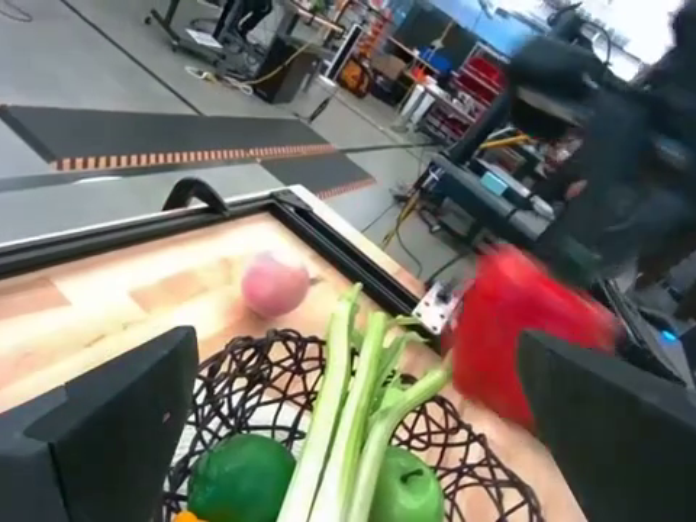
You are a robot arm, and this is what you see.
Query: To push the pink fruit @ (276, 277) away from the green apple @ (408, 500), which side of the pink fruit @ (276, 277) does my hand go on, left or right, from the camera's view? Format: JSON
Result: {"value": "right"}
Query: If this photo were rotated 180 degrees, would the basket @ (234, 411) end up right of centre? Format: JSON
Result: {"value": "yes"}
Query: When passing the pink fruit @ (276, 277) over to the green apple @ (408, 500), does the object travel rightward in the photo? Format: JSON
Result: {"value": "yes"}
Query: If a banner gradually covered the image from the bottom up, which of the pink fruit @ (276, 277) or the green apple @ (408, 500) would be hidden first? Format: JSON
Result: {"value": "the green apple"}
